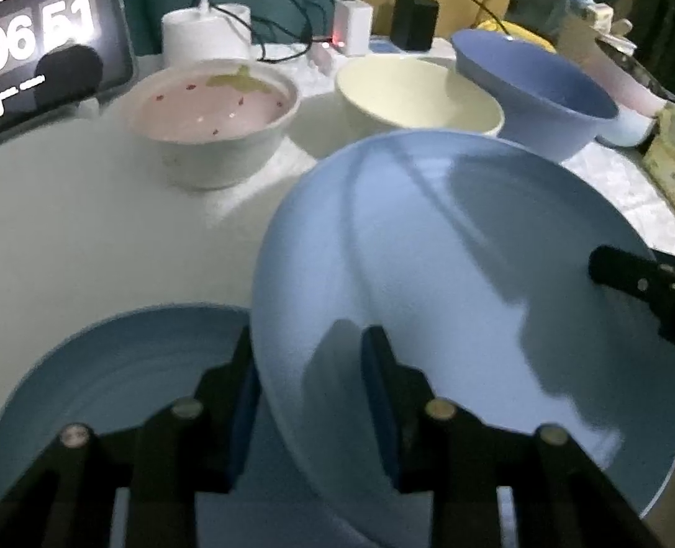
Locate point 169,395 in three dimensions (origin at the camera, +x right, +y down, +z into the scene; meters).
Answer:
(-0.074, 0.056, 0.153)

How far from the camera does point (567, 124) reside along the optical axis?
0.754 feet

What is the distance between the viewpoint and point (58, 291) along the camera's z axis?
0.586ft

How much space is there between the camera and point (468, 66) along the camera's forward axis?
9.90 inches

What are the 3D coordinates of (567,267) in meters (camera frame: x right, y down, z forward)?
(0.117, -0.001, 0.169)

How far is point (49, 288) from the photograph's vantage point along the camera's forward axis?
0.583ft

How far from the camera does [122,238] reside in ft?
0.682

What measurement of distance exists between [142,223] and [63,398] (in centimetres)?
12.3

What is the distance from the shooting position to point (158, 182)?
24.1cm

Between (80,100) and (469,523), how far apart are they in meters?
0.401

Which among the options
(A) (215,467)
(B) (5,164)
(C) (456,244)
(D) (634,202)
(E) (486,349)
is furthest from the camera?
(D) (634,202)

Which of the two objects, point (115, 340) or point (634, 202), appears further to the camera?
point (634, 202)

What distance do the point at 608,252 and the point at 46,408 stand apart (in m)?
0.273

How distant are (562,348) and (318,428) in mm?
114

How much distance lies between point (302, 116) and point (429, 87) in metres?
0.113

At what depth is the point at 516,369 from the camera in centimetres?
14.2

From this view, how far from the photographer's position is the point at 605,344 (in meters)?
0.143

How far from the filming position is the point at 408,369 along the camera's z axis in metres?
0.098

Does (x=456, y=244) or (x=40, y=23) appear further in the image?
(x=40, y=23)

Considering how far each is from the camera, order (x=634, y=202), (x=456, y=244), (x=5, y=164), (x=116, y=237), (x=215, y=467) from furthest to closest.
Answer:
(x=634, y=202) > (x=5, y=164) > (x=116, y=237) > (x=456, y=244) > (x=215, y=467)

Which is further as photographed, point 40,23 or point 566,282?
point 40,23

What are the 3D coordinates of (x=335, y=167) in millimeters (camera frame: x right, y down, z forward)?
(-1, -46, 159)

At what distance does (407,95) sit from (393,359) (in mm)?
249
